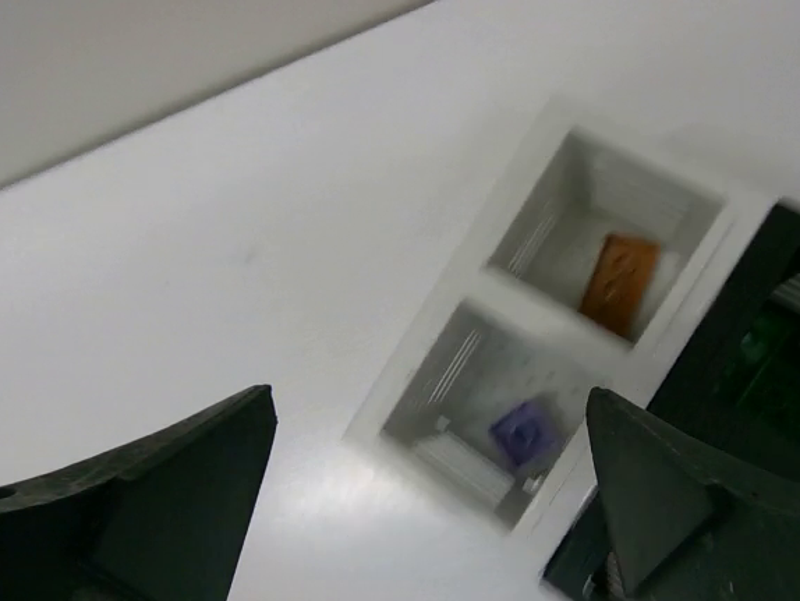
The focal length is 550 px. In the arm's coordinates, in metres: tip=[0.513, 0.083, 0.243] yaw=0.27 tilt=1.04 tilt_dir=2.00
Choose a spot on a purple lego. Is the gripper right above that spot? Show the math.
Purple lego: pixel (526, 432)
Spot straight below the gripper: (523, 408)
Gap right in the image ~ 0.001 m
Gap up in the image ~ -0.015 m
Image right, in the arm's axes = (cos(yaw), sin(yaw)) = (cos(0.27), sin(0.27)) = (0.964, 0.267)
Image up, in the arm's axes = (-sin(yaw), cos(yaw)) = (-0.267, 0.964)
Move = gap right * image right + gap up * image up = 0.001 * (0.964, 0.267) + (-0.015) * (-0.267, 0.964) = (0.005, -0.014) m
Goal = tip + move = (0.513, 0.083) + (0.005, -0.014) = (0.518, 0.069) m
Distance to move = sqrt(0.005**2 + (-0.014)**2) = 0.015 m
Lined up (within 0.02 m)? 0.015 < 0.02, so yes
